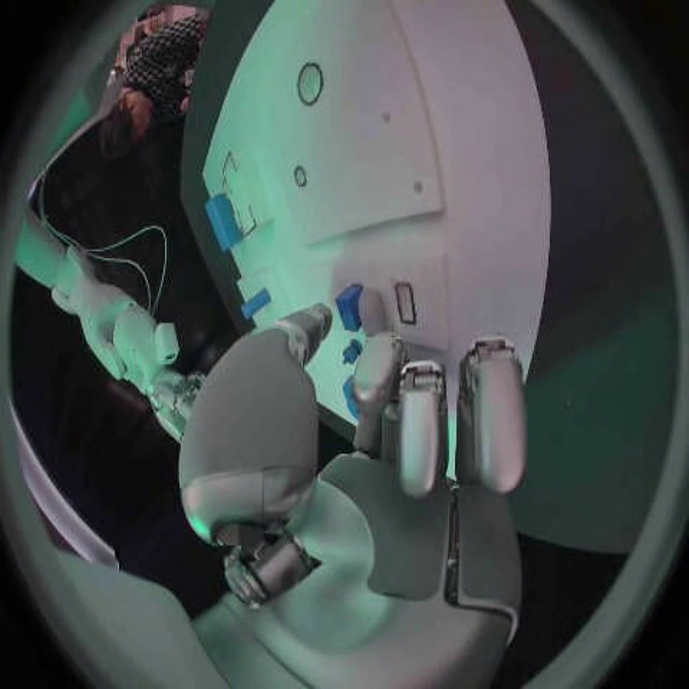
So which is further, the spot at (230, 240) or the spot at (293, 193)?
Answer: spot at (230, 240)
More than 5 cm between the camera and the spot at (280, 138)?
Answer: Yes
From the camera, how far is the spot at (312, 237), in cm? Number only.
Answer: 13.8
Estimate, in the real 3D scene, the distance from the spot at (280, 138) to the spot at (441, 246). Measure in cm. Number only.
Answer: 12.7
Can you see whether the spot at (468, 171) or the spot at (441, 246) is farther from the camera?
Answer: spot at (441, 246)
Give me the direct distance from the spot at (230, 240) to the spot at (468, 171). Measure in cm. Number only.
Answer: 25.4
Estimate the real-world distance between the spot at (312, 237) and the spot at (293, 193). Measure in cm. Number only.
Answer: 3.2
